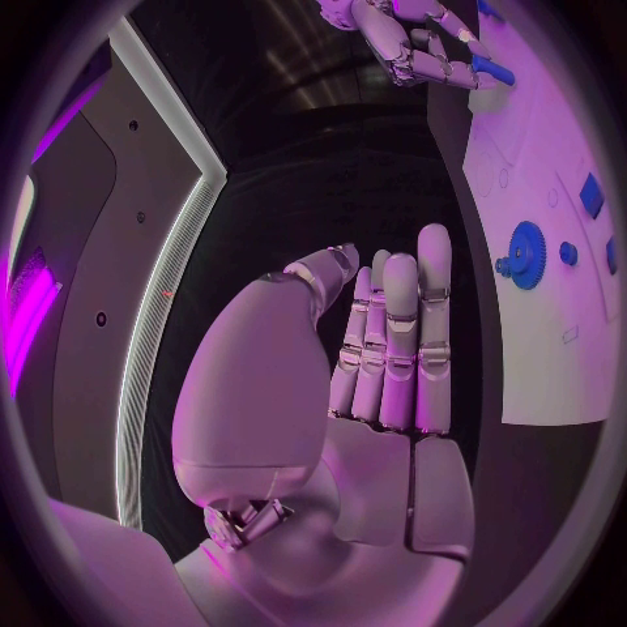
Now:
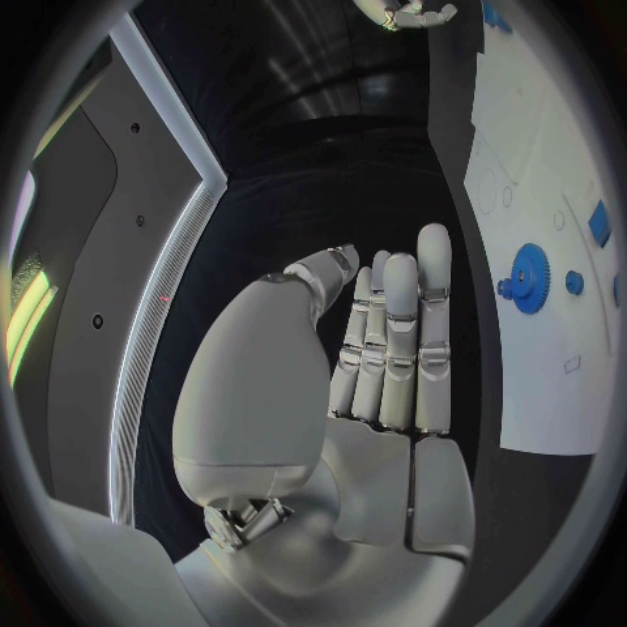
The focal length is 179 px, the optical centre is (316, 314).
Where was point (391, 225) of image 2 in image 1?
[391, 212]
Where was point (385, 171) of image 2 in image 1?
[385, 159]
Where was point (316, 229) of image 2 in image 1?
[317, 218]
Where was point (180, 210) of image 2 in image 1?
[181, 206]
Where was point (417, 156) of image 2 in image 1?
[416, 143]
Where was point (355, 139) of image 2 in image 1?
[355, 128]
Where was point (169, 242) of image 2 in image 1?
[170, 237]
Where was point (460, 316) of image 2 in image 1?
[461, 301]
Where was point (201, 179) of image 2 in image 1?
[201, 173]
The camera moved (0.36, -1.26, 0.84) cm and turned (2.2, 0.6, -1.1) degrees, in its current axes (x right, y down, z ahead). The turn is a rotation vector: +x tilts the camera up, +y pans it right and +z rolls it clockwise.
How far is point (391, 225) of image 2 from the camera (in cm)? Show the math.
In image 1: (391, 212)
Lens distortion: too large to triangulate
Depth by eye ~ 70.0 cm
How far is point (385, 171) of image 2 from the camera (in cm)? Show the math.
In image 1: (385, 159)
Lens distortion: too large to triangulate
Depth by eye ~ 79.7 cm
